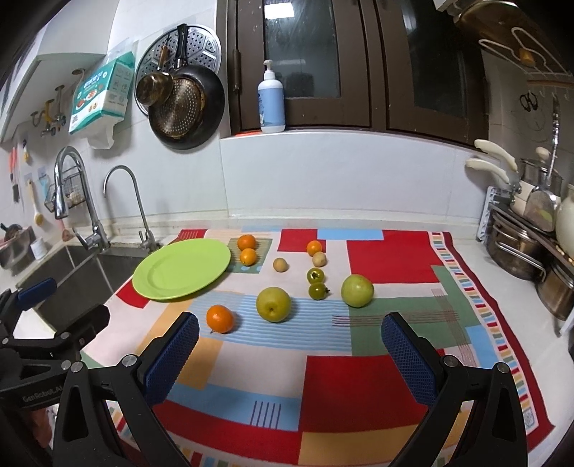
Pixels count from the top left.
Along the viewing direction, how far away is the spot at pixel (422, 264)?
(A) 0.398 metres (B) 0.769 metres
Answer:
(A)
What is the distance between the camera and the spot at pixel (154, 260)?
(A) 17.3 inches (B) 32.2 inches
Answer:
(A)
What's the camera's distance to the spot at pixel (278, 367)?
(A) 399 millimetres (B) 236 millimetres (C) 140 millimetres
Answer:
(B)
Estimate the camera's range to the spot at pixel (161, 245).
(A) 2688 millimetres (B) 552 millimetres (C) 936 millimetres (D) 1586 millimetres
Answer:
(B)
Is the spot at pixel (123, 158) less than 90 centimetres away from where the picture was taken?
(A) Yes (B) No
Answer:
(A)
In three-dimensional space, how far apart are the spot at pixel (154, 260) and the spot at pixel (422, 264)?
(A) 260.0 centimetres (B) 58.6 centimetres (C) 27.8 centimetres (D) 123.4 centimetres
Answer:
(B)
